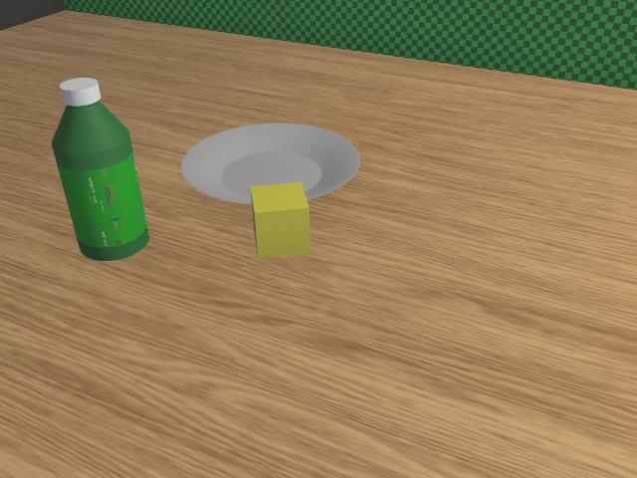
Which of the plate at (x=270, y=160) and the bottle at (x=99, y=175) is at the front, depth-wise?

the bottle

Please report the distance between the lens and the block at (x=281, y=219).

around 21.9 inches

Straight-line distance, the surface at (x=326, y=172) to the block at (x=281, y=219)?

around 6.2 inches

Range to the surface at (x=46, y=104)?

around 35.0 inches

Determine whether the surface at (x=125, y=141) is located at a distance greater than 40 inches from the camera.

no

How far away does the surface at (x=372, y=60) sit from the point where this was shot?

around 40.9 inches

